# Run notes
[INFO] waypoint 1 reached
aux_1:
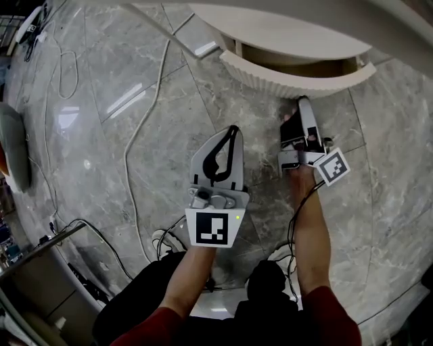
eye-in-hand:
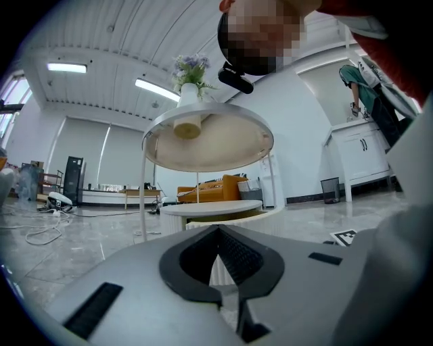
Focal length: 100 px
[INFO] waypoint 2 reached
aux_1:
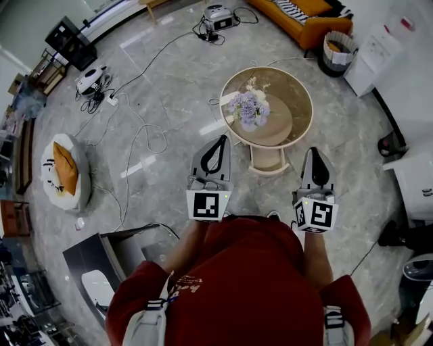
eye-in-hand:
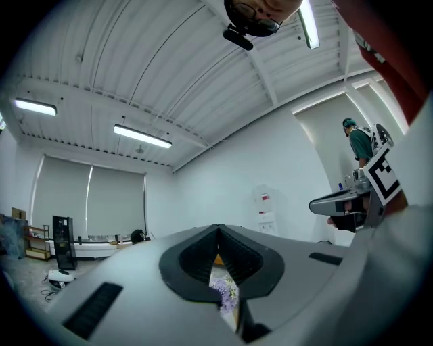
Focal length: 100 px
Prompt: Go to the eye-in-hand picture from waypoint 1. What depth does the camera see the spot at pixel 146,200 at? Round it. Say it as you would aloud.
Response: Two hundred fifty-five centimetres.

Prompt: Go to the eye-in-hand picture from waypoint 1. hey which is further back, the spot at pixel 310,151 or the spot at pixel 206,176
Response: The spot at pixel 206,176.

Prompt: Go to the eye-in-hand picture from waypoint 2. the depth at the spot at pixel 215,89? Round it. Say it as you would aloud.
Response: One hundred thirty-eight centimetres.

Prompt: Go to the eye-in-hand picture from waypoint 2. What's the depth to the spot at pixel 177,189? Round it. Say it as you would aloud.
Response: Three hundred forty-five centimetres.

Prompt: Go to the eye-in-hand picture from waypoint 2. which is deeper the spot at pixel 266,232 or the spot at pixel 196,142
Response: The spot at pixel 196,142.

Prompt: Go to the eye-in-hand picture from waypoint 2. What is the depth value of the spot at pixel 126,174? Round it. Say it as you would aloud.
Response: Two hundred fifty-three centimetres.

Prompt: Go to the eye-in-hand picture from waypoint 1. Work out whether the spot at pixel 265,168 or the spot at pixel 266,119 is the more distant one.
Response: The spot at pixel 266,119.

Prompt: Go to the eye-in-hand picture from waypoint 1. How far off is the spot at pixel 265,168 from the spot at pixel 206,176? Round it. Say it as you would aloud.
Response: One hundred sixty-eight centimetres.

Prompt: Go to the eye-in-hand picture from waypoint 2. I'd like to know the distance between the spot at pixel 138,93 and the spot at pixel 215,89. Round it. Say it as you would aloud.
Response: One hundred twenty-three centimetres.

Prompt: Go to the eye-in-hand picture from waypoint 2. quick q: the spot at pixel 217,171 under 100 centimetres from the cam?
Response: Nope.

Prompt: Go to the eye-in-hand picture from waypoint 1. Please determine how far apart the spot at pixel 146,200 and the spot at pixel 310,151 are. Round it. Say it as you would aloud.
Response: Three hundred eighty-two centimetres.

